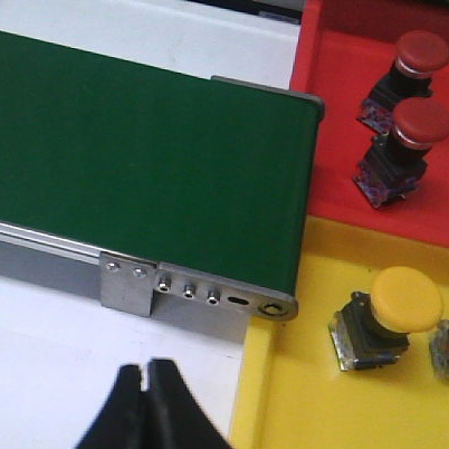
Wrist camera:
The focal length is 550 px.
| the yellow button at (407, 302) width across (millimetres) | 36 |
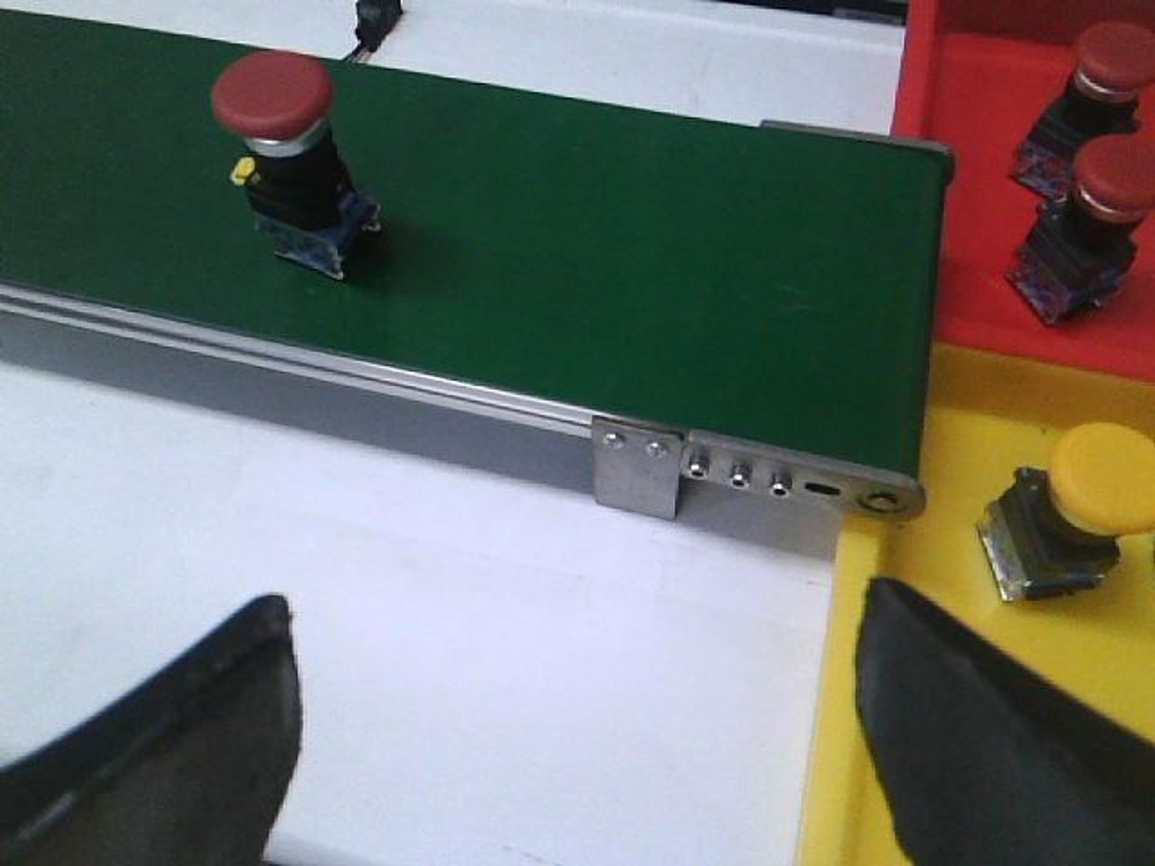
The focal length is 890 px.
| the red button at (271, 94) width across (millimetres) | 38 |
